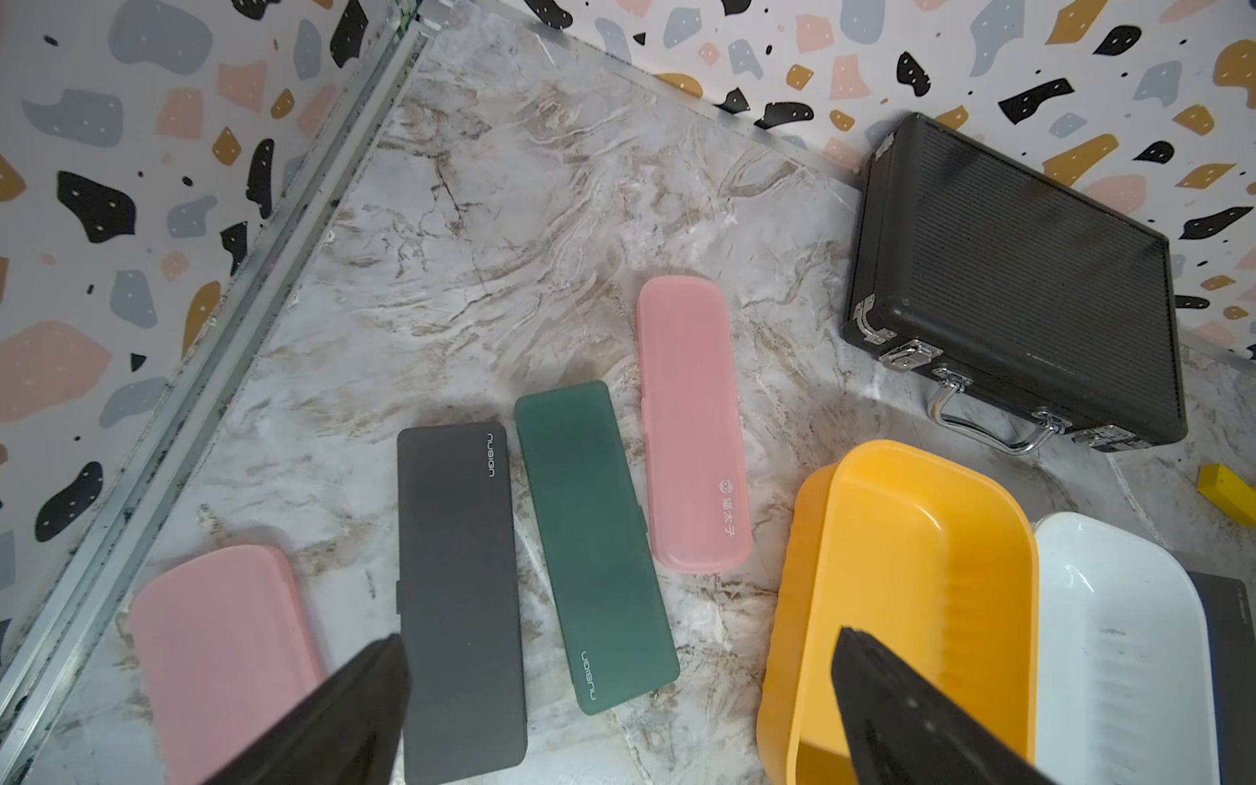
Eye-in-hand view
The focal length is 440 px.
How much is the width of the pink case at [695, 462]?
1. 19 cm
2. 12 cm
3. 7 cm
4. 5 cm
3
In this picture, how far from the camera is the green case at [591, 519]?
1. 47 cm
2. 30 cm
2
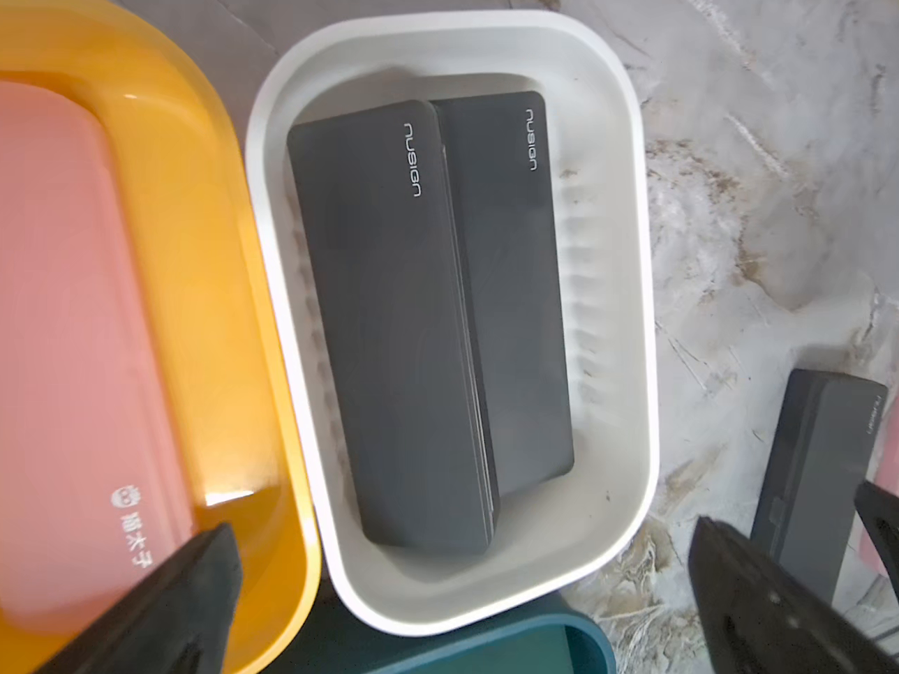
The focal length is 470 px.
How much is the width of the white tub at [362, 64]?
1. 16 cm
2. 4 cm
3. 8 cm
1
In this picture, how far from the camera is the white tub at [362, 64]?
1. 45 cm
2. 29 cm
3. 70 cm
4. 19 cm
4
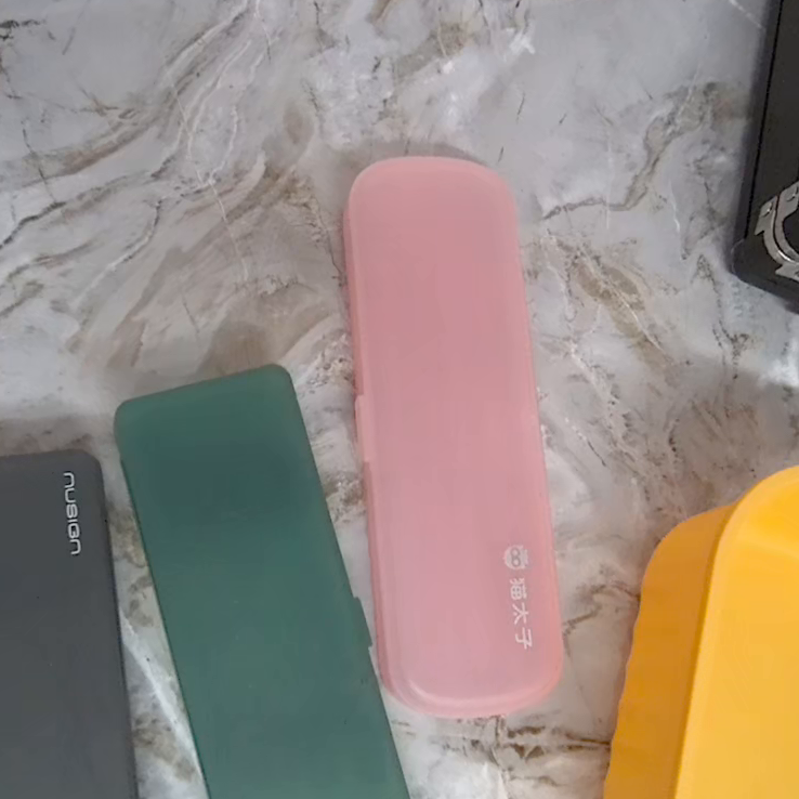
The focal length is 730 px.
In this picture, how far from the camera is the green case at [236, 527]?
1. 27 cm
2. 91 cm
3. 166 cm
4. 49 cm
1
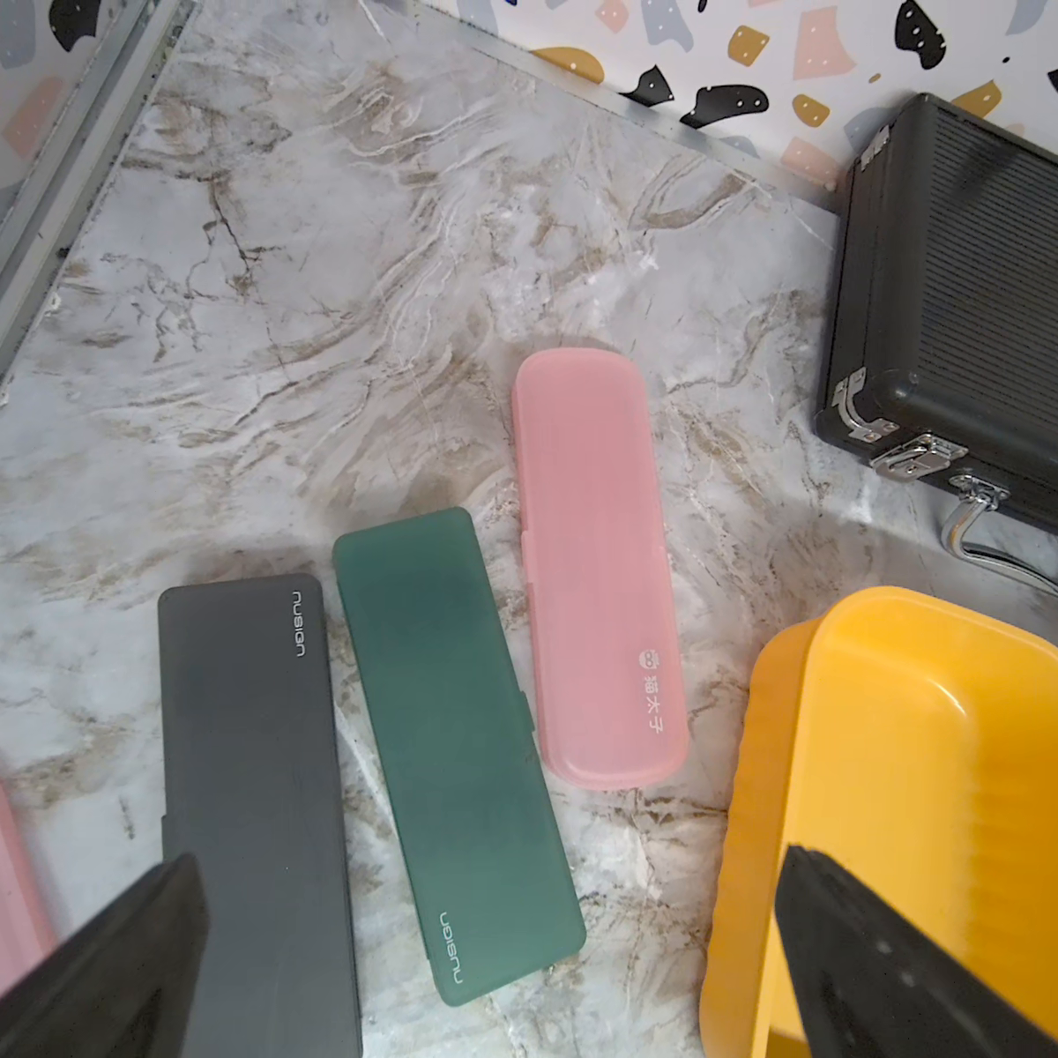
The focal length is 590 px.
In this picture, how far from the camera is the green case at [444, 699]?
1. 87 cm
2. 155 cm
3. 27 cm
4. 49 cm
3
